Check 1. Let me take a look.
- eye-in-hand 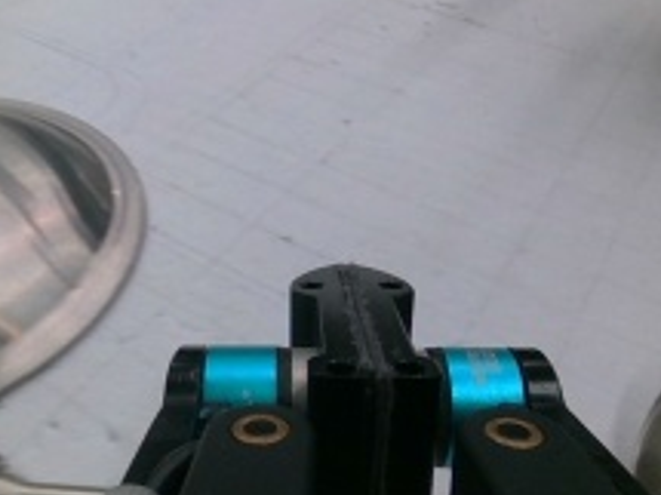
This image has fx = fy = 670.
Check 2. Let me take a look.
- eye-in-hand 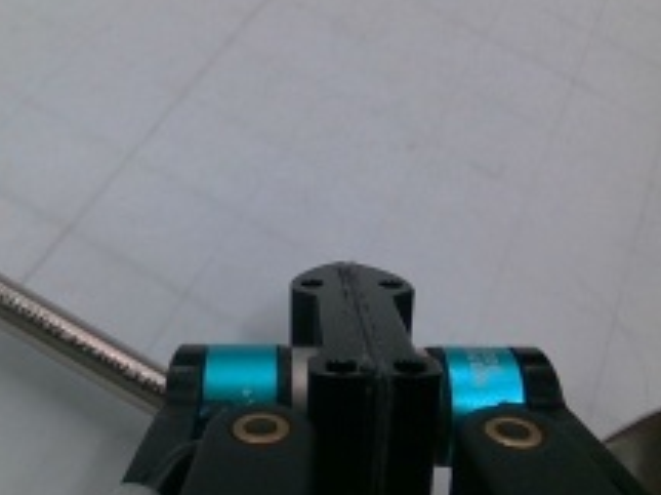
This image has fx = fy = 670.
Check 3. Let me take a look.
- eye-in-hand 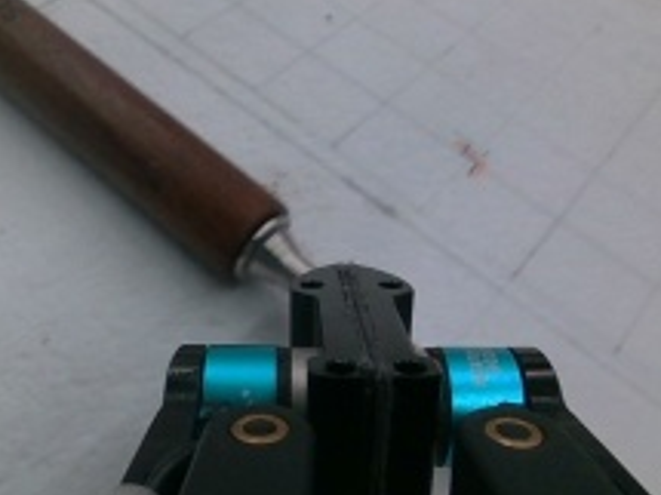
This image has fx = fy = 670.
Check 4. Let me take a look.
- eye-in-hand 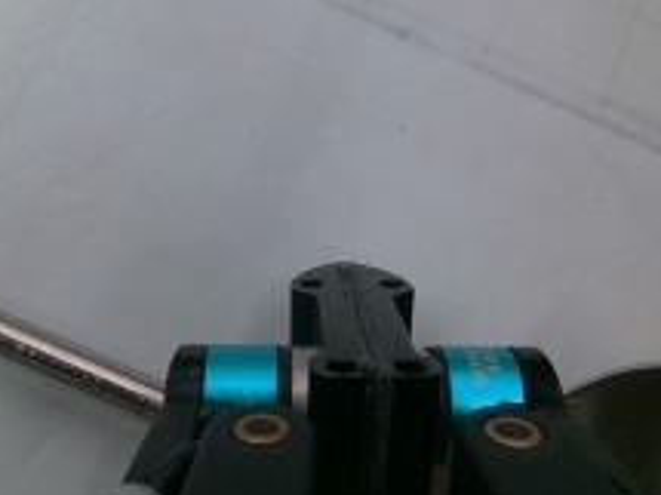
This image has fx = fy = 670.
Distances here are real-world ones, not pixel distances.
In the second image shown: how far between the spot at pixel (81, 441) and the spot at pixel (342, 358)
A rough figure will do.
roughly 47mm
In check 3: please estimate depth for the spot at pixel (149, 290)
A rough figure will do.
roughly 121mm
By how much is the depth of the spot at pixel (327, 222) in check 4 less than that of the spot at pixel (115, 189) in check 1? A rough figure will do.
93mm
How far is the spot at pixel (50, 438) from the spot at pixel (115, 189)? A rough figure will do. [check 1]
roughly 89mm
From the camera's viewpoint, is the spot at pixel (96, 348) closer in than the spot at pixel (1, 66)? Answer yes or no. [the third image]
yes
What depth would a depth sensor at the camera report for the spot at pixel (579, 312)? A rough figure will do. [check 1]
roughly 192mm
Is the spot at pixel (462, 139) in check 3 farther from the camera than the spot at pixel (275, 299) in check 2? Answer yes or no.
yes
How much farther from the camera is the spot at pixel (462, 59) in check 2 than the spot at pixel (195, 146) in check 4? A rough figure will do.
45mm
